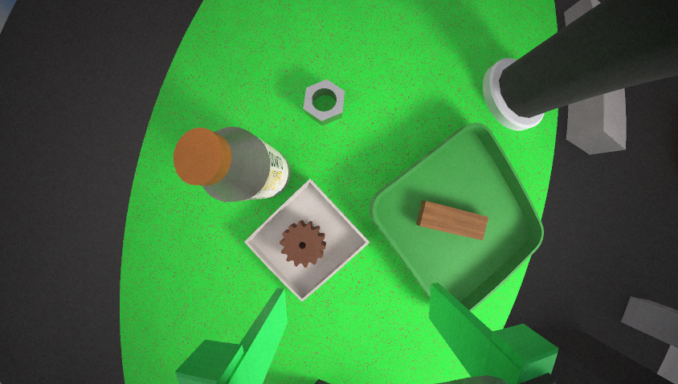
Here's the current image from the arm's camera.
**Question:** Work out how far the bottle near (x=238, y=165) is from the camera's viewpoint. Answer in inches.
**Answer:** 5.9 in

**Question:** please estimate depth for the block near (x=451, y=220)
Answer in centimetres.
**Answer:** 26.3 cm

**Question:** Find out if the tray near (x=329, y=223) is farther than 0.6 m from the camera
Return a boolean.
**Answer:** False

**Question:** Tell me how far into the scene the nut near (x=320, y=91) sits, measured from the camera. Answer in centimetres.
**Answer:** 26.6 cm

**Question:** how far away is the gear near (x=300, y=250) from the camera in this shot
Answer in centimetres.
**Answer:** 25.4 cm

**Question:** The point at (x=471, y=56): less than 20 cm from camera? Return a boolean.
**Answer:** False

